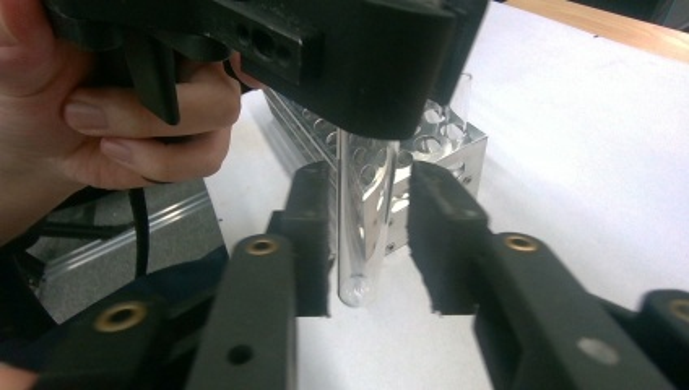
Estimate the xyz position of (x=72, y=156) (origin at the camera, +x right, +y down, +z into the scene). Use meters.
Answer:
(-0.118, -0.016, 0.153)

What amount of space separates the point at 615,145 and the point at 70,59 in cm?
38.5

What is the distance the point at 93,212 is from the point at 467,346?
1498 millimetres

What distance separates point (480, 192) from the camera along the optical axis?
0.302 m

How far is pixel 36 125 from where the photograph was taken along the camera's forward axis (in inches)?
5.05

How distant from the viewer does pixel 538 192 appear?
0.957ft

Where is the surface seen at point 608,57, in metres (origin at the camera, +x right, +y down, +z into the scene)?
(0.301, -0.156, 0.398)

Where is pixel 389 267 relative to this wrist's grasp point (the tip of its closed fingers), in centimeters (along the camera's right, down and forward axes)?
(2.6, 4.9, 15.7)

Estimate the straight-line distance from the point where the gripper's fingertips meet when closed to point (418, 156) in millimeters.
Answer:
137

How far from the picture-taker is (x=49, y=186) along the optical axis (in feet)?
0.539

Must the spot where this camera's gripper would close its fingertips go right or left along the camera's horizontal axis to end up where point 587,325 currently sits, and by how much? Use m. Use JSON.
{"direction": "right", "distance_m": 0.024}

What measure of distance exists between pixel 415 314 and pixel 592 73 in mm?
341

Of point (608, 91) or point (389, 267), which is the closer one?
point (389, 267)

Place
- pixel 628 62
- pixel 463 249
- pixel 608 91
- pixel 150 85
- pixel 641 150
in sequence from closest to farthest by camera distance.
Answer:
pixel 463 249 < pixel 150 85 < pixel 641 150 < pixel 608 91 < pixel 628 62

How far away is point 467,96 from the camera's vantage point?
232 mm

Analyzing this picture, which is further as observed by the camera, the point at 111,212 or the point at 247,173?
the point at 111,212

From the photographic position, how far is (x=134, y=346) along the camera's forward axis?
2.07 inches

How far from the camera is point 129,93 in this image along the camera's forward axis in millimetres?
123

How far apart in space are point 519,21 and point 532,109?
0.201 meters

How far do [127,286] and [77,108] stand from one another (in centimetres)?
29.4

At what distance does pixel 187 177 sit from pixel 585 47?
0.476 metres

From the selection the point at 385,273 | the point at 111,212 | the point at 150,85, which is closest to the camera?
the point at 150,85

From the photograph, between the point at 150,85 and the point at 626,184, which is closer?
the point at 150,85

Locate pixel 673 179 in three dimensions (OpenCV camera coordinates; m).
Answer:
(0.261, -0.012, 0.278)

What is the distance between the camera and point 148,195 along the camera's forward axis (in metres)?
1.372

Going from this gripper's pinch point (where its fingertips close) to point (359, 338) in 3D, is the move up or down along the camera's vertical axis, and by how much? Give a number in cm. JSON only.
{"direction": "down", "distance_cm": 9.1}

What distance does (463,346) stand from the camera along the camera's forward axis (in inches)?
8.79
